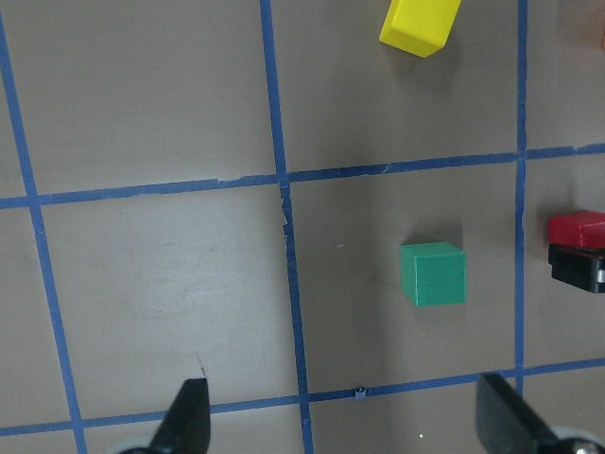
- After a horizontal flip of the image, would the green block at (433,267) sit on the left side of the red block at (580,229)?
= no
- With image x growing to the right, if the target is the red block at (580,229) and the gripper is at the green block at (433,267), is the error (target x minus gripper x) negative or positive?
= positive
